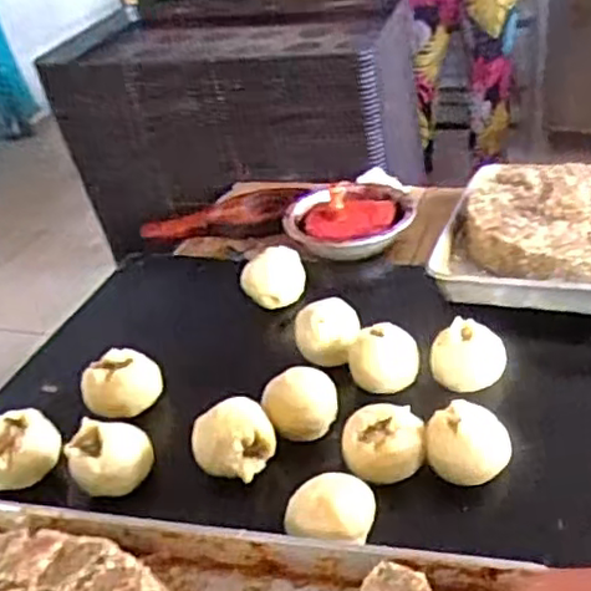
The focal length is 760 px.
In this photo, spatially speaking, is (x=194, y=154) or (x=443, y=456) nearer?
(x=443, y=456)

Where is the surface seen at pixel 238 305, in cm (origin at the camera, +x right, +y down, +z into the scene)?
(-8.1, 1.9, 117.7)

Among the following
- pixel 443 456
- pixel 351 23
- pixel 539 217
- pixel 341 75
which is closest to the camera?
pixel 443 456

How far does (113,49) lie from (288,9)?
13.50 inches

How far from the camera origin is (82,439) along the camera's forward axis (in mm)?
754

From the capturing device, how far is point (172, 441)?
0.89 metres

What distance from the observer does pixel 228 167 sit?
1405 millimetres

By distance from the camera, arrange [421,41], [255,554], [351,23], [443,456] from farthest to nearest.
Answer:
[421,41]
[351,23]
[443,456]
[255,554]

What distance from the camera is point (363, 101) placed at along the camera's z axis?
135.1 cm

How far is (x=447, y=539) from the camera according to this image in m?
0.82

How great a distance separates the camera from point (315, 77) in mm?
1286

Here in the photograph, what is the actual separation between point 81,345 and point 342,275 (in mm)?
397

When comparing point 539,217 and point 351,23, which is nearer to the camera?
point 539,217

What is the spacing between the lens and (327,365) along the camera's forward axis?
2.918 feet

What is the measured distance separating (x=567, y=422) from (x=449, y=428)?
0.22 m

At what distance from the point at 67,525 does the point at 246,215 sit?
0.65m

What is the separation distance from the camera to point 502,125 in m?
2.81

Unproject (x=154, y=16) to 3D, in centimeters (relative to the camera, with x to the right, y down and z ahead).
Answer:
(-26.3, -53.7, 164.6)

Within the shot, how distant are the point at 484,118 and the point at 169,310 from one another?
1916mm

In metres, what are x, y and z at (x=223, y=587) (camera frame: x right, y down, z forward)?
(-0.062, 0.253, 0.642)

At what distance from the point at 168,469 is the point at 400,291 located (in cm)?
41.8

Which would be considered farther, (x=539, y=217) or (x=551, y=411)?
(x=539, y=217)

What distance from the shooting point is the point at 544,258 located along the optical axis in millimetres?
912
